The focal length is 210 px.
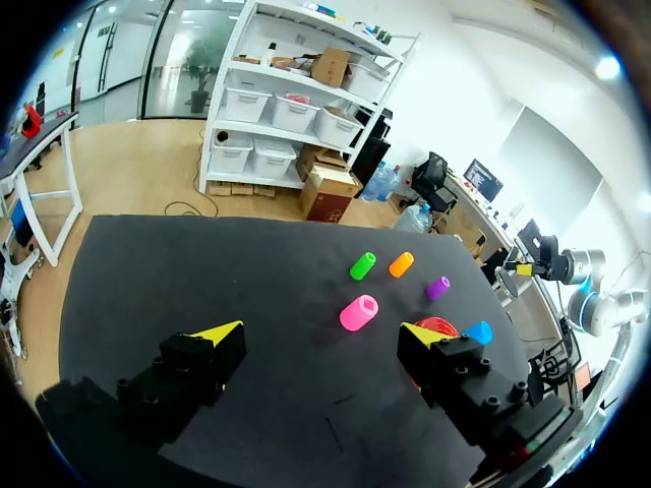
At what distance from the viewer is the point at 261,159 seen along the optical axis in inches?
56.86

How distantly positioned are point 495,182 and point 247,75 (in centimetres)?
294.6

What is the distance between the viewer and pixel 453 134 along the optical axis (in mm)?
2255

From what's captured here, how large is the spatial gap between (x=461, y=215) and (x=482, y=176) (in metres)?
0.859

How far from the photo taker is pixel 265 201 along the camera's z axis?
162.4 cm

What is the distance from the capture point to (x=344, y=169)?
5.381 feet

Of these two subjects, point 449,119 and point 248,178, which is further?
point 449,119

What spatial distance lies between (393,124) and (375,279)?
2252 millimetres

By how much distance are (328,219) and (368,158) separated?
79.2 centimetres

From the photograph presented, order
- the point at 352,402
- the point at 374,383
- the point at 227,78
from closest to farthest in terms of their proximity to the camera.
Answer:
the point at 352,402, the point at 374,383, the point at 227,78

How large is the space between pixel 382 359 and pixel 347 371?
0.068m

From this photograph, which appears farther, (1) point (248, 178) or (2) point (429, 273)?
(1) point (248, 178)

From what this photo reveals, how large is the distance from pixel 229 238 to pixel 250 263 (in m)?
0.061

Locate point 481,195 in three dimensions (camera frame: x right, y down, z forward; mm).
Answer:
(1881, -678, 2209)

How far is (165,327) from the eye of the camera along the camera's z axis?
0.621ft

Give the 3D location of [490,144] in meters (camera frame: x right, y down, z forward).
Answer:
(2.474, -1.643, 2.421)

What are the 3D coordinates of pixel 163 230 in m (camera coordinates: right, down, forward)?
(-0.280, -0.030, 0.268)

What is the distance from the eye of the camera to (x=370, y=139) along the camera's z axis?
1.812 m

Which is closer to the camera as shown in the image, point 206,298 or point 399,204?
point 206,298

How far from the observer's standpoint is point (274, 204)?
64.66 inches

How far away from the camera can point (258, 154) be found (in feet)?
4.517

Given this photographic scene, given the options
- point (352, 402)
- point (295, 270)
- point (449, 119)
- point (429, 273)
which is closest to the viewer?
point (352, 402)

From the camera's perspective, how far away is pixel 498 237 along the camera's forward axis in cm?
169.9
